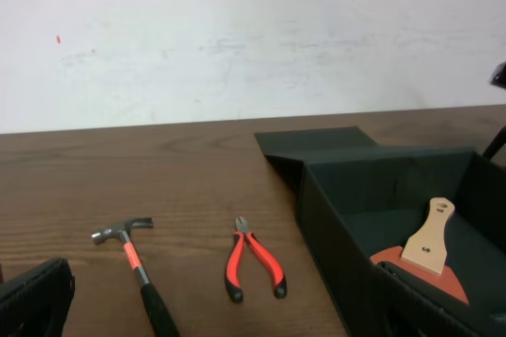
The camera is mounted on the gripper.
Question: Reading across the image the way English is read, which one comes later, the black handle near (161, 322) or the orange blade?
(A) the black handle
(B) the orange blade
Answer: (B)

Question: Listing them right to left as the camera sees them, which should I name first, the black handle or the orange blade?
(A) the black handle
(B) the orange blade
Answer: (B)

